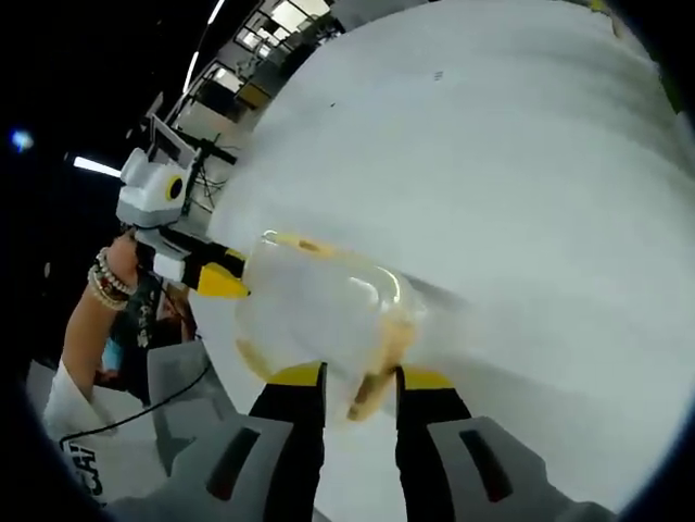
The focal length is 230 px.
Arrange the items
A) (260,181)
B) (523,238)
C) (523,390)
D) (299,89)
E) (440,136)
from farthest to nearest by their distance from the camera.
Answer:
(299,89) > (260,181) > (440,136) > (523,238) > (523,390)

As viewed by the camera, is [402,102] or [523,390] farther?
[402,102]

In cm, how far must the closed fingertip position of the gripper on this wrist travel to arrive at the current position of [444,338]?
6.3

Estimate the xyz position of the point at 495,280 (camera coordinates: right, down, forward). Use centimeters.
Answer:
(10.2, 1.1, 14.6)

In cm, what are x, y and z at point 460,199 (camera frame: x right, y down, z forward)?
(9.0, -5.6, 17.8)

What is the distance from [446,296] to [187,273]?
220 millimetres

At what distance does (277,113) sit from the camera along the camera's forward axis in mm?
575

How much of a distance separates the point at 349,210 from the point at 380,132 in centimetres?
11.6

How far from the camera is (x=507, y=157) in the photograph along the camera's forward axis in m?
0.156

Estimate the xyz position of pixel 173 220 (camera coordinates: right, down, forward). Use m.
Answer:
(-0.211, -0.052, 0.200)

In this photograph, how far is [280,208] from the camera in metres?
0.355

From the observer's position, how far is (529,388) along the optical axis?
0.354 ft

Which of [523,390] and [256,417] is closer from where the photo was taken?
[256,417]

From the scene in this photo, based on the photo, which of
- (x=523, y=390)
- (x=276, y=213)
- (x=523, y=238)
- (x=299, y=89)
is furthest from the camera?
(x=299, y=89)

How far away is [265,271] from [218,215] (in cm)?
55.1

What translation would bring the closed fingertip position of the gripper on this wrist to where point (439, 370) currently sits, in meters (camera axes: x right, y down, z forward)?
(0.052, 0.025, 0.026)

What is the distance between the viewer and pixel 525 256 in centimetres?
13.5

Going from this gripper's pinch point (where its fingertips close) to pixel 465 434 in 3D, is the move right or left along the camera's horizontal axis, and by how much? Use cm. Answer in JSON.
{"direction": "right", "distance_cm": 2.2}

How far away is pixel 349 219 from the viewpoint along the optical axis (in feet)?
0.825

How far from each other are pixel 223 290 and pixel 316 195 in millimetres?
184

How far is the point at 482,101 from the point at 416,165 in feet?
0.388

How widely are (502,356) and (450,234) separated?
10.4 cm

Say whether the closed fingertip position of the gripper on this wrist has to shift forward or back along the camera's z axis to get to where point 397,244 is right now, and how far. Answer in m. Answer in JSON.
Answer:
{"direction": "forward", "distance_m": 0.078}

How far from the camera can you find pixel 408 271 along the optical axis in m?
0.192

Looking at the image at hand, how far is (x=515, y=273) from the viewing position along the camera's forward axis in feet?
0.452

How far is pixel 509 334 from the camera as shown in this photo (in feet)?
0.425

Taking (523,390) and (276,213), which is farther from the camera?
(276,213)
